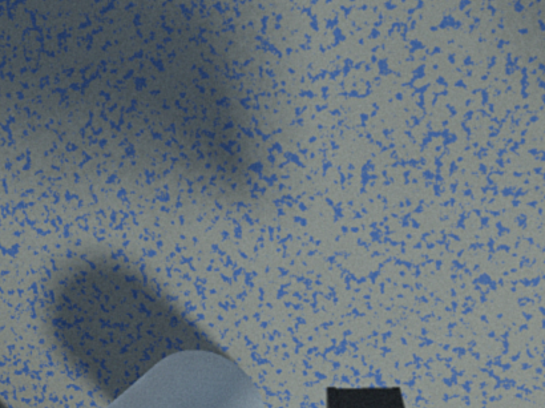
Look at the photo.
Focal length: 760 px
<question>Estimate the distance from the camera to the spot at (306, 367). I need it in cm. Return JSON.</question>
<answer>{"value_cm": 15.4}</answer>
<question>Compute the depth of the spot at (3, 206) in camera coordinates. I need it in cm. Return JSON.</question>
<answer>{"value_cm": 16.8}</answer>
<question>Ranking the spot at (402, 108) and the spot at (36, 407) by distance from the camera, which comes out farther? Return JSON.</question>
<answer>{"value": "spot at (36, 407)"}</answer>
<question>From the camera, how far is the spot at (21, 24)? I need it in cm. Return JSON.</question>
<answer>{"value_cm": 15.9}</answer>
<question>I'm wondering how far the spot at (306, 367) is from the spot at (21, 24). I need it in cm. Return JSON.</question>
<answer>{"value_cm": 9.2}</answer>
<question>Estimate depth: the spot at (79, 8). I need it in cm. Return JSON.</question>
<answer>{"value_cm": 15.5}</answer>
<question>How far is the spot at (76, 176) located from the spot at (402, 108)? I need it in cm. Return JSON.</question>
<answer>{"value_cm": 7.0}</answer>
